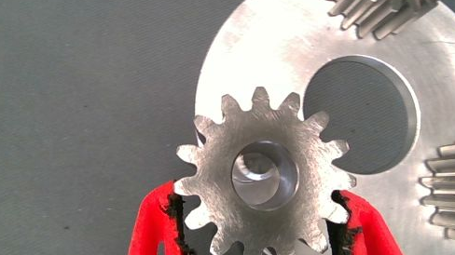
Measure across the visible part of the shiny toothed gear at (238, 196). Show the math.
Physical size ≈ 3.6 cm
Edge pixels: (192, 228), (321, 141)
Apparent size = √((321 − 192)² + (228 − 141)²) = 156 px
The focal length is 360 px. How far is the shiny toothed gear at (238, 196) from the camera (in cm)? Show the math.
Distance from the camera = focal length × physical size ÷ apparent size = 360 × 3.6 ÷ 156 = 8.3 cm
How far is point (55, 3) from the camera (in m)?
0.15
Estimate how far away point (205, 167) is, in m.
0.08
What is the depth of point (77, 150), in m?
0.14
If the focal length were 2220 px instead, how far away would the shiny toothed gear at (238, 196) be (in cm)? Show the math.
Distance from the camera = focal length × physical size ÷ apparent size = 2220 × 3.6 ÷ 156 = 51.2 cm
